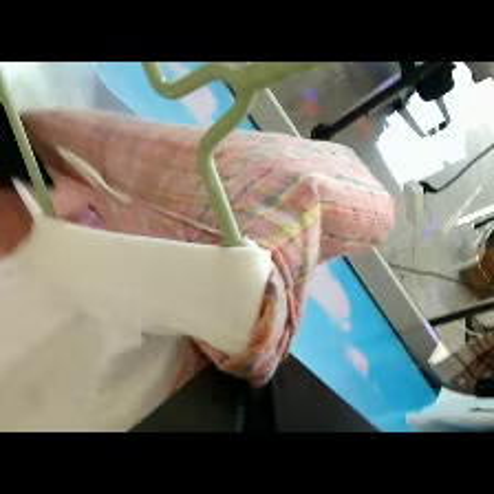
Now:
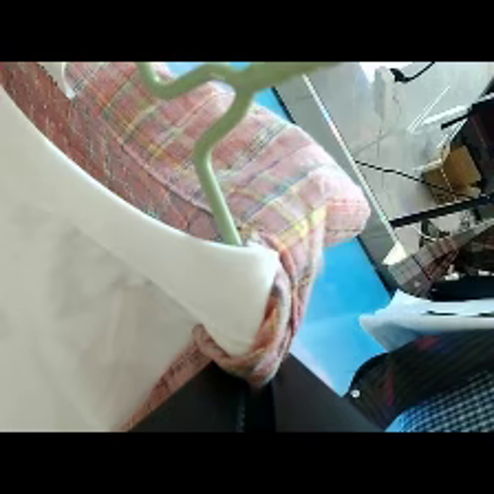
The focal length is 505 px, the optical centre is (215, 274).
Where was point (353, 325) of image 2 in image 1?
[400, 423]
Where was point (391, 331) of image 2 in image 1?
[438, 429]
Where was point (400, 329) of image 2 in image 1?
[447, 427]
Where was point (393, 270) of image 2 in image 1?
[436, 368]
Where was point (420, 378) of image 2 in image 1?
out of view
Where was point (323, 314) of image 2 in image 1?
[368, 412]
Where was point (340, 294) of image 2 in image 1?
[385, 392]
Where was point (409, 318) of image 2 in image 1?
[456, 416]
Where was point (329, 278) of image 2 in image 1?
[373, 377]
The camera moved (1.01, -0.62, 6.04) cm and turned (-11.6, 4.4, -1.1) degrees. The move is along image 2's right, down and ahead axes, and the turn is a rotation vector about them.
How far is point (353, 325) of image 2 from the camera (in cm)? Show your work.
Same point in image 1: (400, 423)
Lens distortion: small
Corrected for the turn = (400, 423) rotated by (11.6, -4.4, 1.1) degrees = (349, 317)
Disparity in y = 317 - 325 = -8 px, too small to triangulate
Depth by eye ≈ 79.2 cm
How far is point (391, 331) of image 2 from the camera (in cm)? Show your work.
Same point in image 1: (438, 429)
Lens distortion: small
Corrected for the turn = (438, 429) rotated by (11.6, -4.4, 1.1) degrees = (383, 323)
Disparity in x = 383 - 391 = -8 px, too small to triangulate
Depth by eye ≈ 74.1 cm
